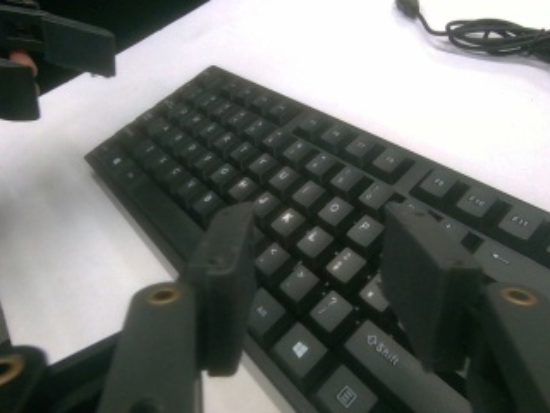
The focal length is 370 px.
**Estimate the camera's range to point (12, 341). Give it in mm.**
Roughly 209 millimeters.

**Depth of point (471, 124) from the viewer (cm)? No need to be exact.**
Somewhere near 22 centimeters.

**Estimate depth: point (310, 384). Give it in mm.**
Depth: 137 millimeters.

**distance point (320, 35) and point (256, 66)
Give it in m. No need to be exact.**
Around 0.07 meters.

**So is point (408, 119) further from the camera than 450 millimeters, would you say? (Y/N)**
N

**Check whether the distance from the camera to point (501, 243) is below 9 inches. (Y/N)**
Y

